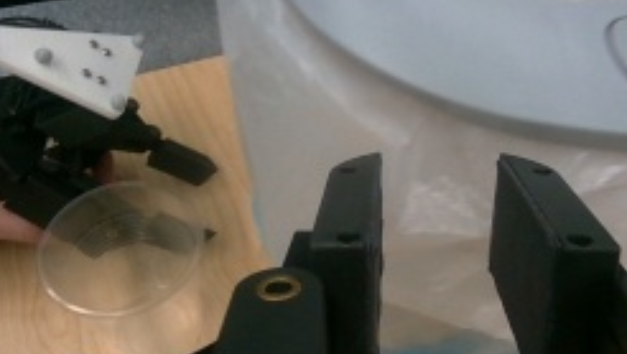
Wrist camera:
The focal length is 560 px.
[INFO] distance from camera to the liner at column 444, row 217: 12.5 cm.
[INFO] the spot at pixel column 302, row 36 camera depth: 13.2 cm.
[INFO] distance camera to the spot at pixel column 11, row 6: 122.5 cm.
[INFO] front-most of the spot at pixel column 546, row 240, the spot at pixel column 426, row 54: The spot at pixel column 546, row 240.
